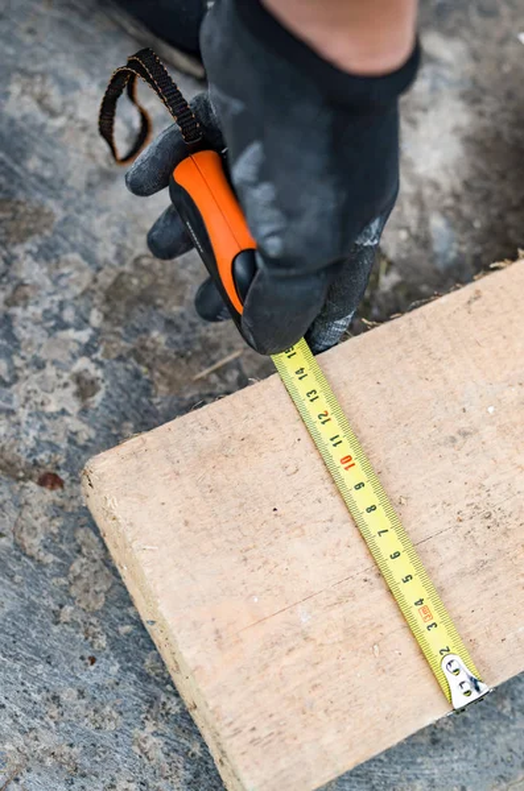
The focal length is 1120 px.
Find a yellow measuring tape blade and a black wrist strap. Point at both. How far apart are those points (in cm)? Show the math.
Yellow measuring tape blade: pixel (379, 526), depth: about 41.8 cm
Black wrist strap: pixel (163, 91), depth: about 42.3 cm
Offset across the image: about 18.3 cm
Depth offset = 42.3 - 41.8 = 0.5 cm
Total distance = sqrt(offset across the image^2 + depth offset^2) = sqrt(18.3^2 + 0.5^2) = 18.3 cm
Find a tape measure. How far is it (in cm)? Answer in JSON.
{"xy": [294, 371], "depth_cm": 43.8}
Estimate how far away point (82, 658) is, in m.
0.462
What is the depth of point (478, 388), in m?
0.441
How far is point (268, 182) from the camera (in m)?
0.372
